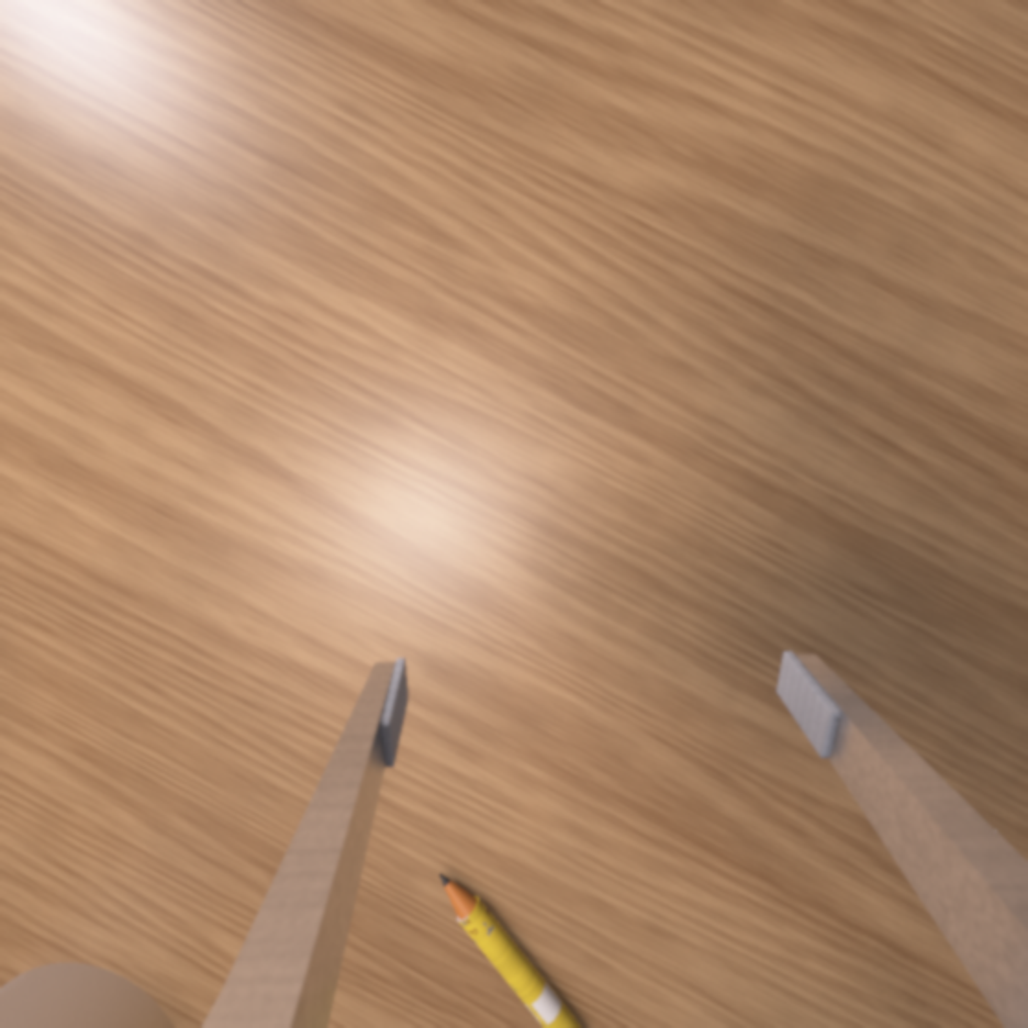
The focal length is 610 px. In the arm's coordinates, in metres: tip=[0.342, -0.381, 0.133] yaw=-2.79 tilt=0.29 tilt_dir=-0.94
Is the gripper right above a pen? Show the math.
Pen: pixel (509, 959)
Where the gripper would land: (571, 560)
Offset right in the image ≈ -0.023 m
Offset up in the image ≈ -0.142 m
Image right, in the arm's axes = (cos(yaw), sin(yaw)) = (cos(-2.79), sin(-2.79)) = (-0.939, -0.344)
Image up, in the arm's axes = (-sin(yaw), cos(yaw)) = (0.344, -0.939)
Move = offset right * image right + offset up * image up = -0.023 * (-0.939, -0.344) + (-0.142) * (0.344, -0.939) = (-0.027, 0.141) m
Target = tip + move = (0.342, -0.381) + (-0.027, 0.141) = (0.315, -0.240) m
Length of the move = sqrt((-0.027)^2 + 0.141^2) = 0.144 m
Lined up (within 0.02 m)? 0.144 >= 0.02, so no
